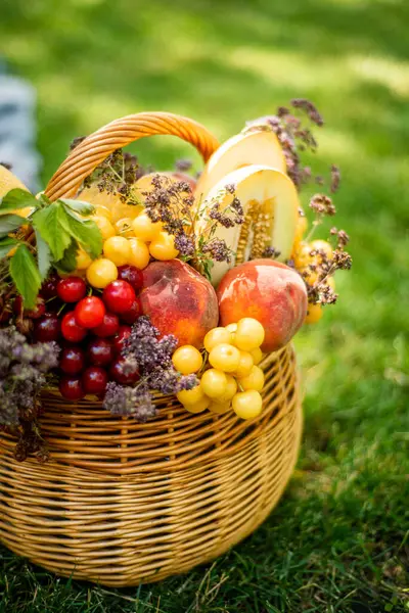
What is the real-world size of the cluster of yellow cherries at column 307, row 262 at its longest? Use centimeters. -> approx. 10.0cm
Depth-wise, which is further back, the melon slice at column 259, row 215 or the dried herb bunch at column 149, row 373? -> the melon slice
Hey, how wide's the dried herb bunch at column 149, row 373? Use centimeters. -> approx. 5.5cm
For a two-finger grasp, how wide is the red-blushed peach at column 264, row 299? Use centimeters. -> approx. 7.7cm
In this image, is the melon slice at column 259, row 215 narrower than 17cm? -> yes
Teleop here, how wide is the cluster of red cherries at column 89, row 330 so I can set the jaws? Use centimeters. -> approx. 10.7cm
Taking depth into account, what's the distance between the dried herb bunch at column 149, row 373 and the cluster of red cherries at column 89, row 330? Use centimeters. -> approx. 5.9cm
